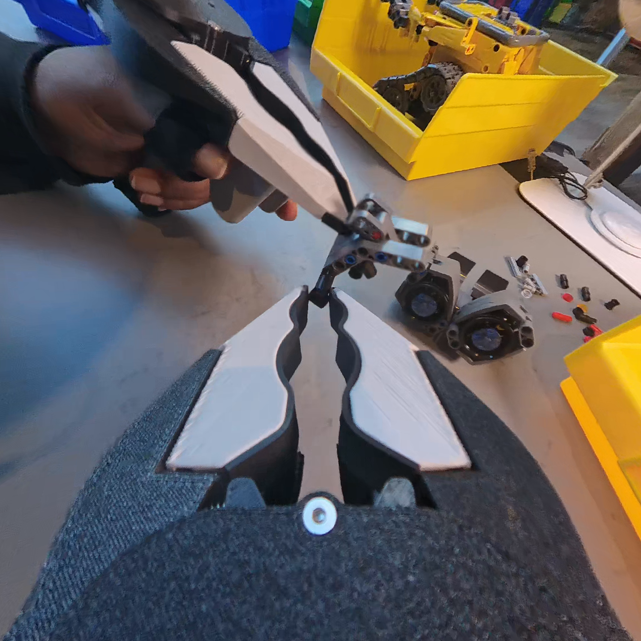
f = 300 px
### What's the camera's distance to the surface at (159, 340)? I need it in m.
Approximately 0.178 m.

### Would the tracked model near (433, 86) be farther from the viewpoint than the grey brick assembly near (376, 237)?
Yes.

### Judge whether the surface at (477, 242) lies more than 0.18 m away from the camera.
Yes.

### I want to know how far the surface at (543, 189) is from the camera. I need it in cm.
Approximately 37.4 cm.

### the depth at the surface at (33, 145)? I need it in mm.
Approximately 188 mm.

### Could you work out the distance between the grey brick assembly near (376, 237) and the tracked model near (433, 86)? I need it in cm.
Approximately 30.8 cm.

